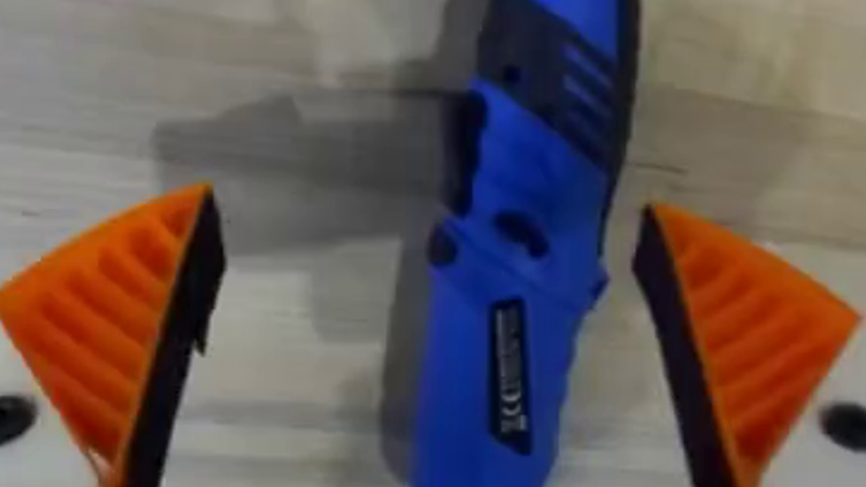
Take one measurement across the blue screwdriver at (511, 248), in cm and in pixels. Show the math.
Physical size ≈ 4.9 cm
Edge pixels: (431, 236), (600, 262)
Apparent size = √((600 - 431)² + (262 - 236)²) = 171 px
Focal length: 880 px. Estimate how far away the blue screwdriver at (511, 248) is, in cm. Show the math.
Depth = focal length · physical size / apparent size = 880 · 4.9 / 171 = 25.2 cm
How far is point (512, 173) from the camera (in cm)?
23.9
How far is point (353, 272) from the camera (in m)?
0.278
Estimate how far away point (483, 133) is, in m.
0.238
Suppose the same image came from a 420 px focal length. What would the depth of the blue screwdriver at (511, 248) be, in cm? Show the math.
Depth = focal length · physical size / apparent size = 420 · 4.9 / 171 = 12.0 cm
